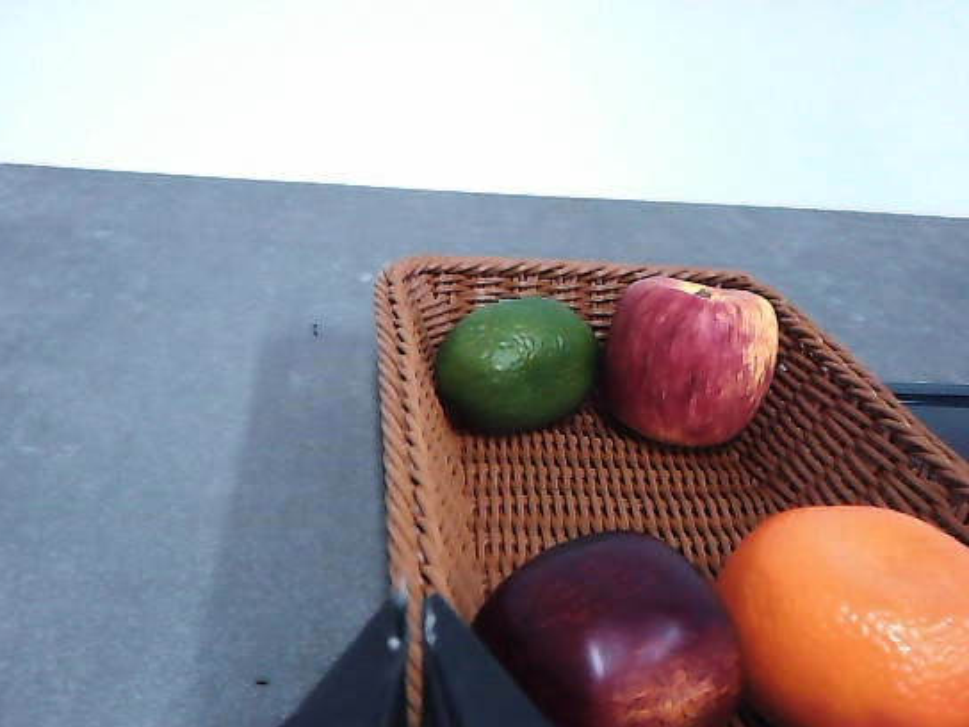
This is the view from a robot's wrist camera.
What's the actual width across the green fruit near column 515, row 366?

roughly 7.2 centimetres

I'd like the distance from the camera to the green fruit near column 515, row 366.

roughly 33.4 centimetres

